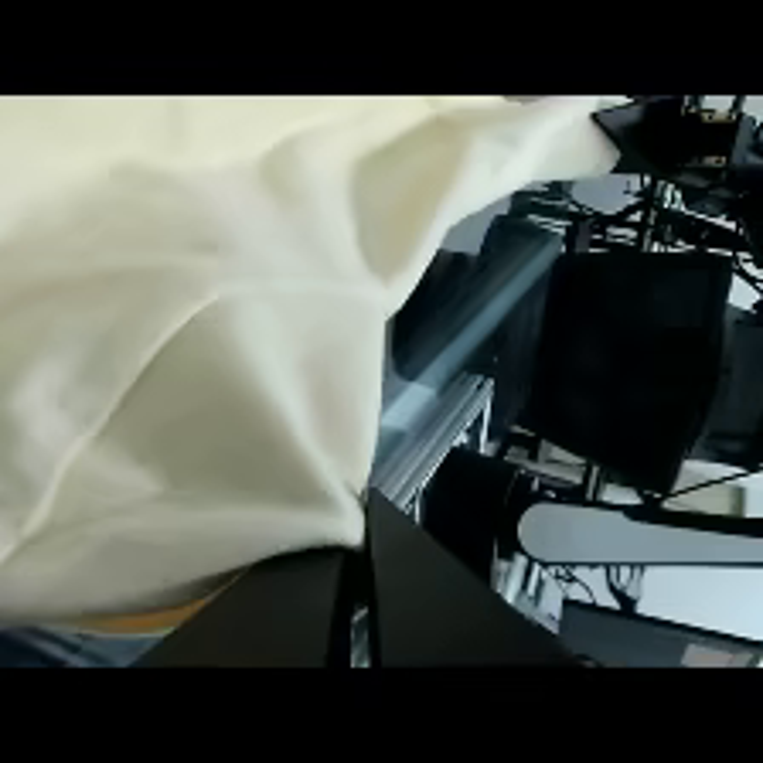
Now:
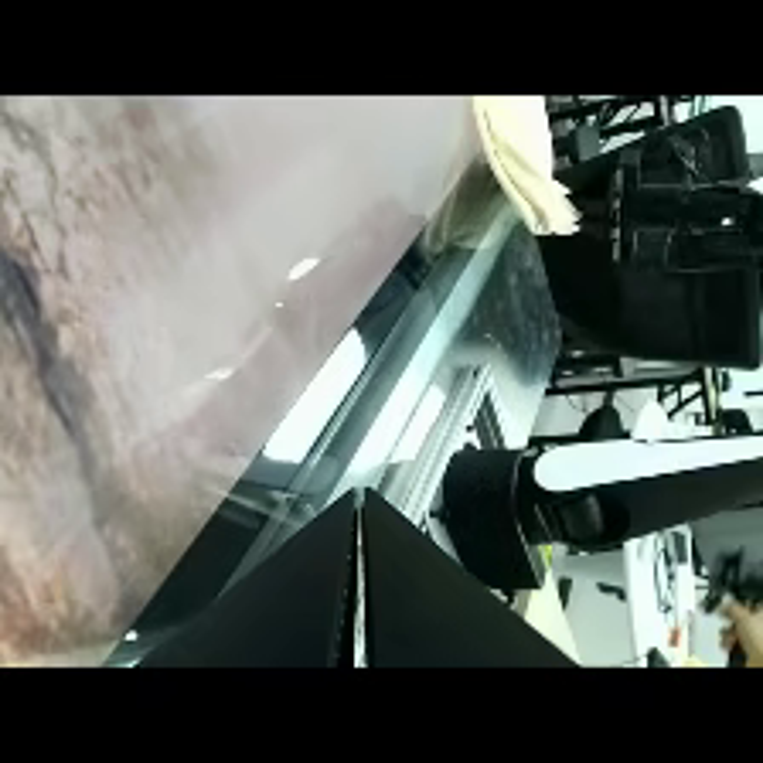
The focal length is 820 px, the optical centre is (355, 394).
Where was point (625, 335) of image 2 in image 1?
[559, 423]
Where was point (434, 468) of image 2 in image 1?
[434, 450]
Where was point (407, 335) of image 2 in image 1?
[453, 319]
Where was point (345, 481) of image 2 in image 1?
[379, 421]
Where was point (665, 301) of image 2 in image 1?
[608, 406]
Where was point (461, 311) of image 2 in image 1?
[491, 323]
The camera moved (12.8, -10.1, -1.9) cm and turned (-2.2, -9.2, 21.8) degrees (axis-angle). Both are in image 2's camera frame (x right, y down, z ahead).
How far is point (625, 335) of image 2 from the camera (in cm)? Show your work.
Match in image 1: (559, 423)
Lens distortion: small
With the camera's turn undone = (559, 423) rotated by (2.2, 9.2, -21.8) degrees = (693, 285)
Disparity in x = 693 − 625 = 68 px
Pixels from centre = 693 − 355 = 338 px
Depth = (focal length × move right − pixels from centre × move ahead) ÷ disparity = (820 × 12.8 − 338 × (-1.9)) ÷ 68 = (10496 − (-642.2)) ÷ 68 = 11138.2 ÷ 68 = 163.8 cm
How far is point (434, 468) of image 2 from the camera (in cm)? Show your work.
Match in image 1: (434, 450)
Lens distortion: small
With the camera's turn undone = (434, 450) rotated by (2.2, 9.2, -21.8) degrees = (577, 361)
Disparity in x = 577 − 434 = 143 px
Pixels from centre = 577 − 355 = 222 px
Depth = (focal length × move right − pixels from centre × move ahead) ÷ disparity = (820 × 12.8 − 222 × (-1.9)) ÷ 143 = (10496 − (-421.8)) ÷ 143 = 10917.8 ÷ 143 = 76.3 cm
